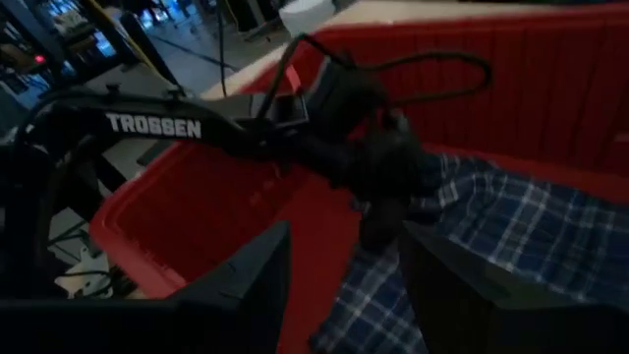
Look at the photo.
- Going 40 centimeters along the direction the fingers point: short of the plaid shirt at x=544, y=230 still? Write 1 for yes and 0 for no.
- 0
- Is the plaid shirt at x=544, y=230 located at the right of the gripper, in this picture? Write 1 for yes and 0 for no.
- 1
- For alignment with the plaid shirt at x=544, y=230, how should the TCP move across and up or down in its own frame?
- 24.2 centimeters to the right, 12.0 centimeters down
